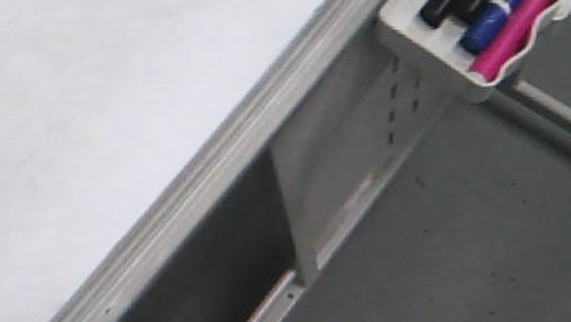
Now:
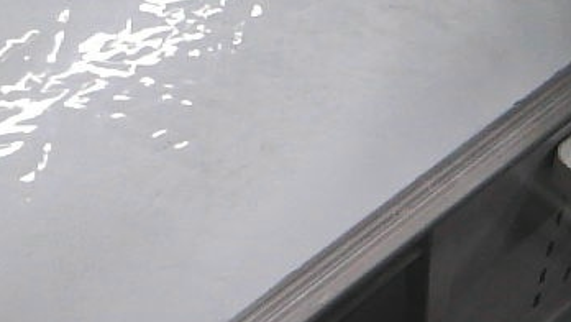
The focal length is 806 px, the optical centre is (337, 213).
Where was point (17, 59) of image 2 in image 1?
out of view
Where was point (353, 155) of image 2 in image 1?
[152, 109]
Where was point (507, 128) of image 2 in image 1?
[309, 39]
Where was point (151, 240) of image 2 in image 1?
out of view
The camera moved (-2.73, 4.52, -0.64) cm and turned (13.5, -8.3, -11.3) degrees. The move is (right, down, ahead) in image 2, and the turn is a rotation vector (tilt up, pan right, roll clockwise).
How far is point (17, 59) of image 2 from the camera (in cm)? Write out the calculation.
Match in image 1: out of view, so can't triangulate
Depth: about 24.1 cm
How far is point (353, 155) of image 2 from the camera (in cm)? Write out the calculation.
Match in image 1: (152, 109)
Lens distortion: small
With the camera's turn undone = (152, 109) rotated by (-13.5, 8.3, 11.3) degrees = (277, 277)
Shift in y = 277 - 155 = 122 px
Pixels from centre = 277 - 213 = 64 px
Depth = (focal length * move down - pixels from centre * move ahead) / shift = (806 * 4.52 - 64 * (-0.64)) / 122 = (3643.12 - (-40.96)) / 122 = 3684.08 / 122 = 30.2 cm
